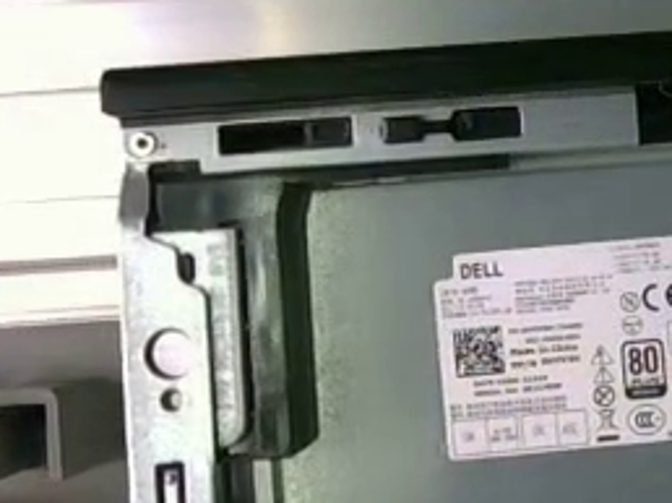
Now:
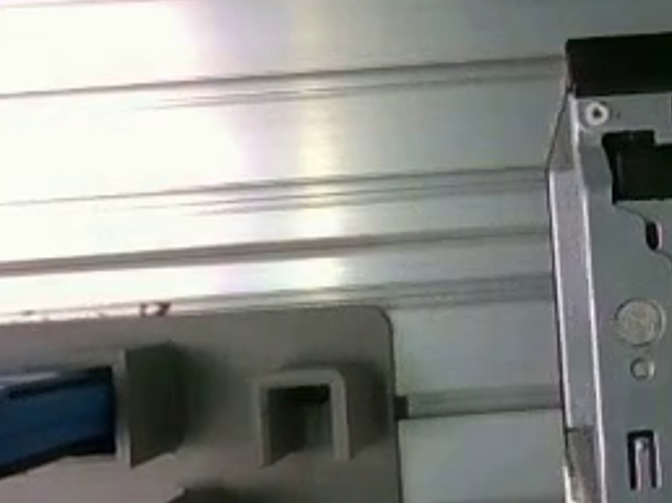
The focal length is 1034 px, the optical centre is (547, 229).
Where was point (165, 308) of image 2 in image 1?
out of view
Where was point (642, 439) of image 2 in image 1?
[171, 471]
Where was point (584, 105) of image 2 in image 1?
[130, 135]
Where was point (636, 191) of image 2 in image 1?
[174, 222]
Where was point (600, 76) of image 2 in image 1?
[141, 107]
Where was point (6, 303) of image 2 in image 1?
out of view
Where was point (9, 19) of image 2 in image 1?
out of view
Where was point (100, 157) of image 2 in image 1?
out of view
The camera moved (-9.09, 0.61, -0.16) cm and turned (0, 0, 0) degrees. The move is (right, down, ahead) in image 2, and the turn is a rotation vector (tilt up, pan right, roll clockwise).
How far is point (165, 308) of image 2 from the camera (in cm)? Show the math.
In image 1: out of view, so can't triangulate
Estimated depth ≈ 37.2 cm
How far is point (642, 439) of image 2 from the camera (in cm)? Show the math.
In image 1: (171, 471)
Lens distortion: small
Without the rotation = (171, 471) rotated by (0, 0, 0) degrees = (171, 471)
Parallax in x = 171 - 642 = -471 px
Pixels from centre = 171 - 547 = -376 px
Depth = (focal length × move right - pixels from centre × move ahead) / parallax = (1034 × (-9.09) - (-376) × (-0.16)) / (-471) = (-9399.06 - 60.16) / (-471) = -9459.22 / (-471) = 20.1 cm
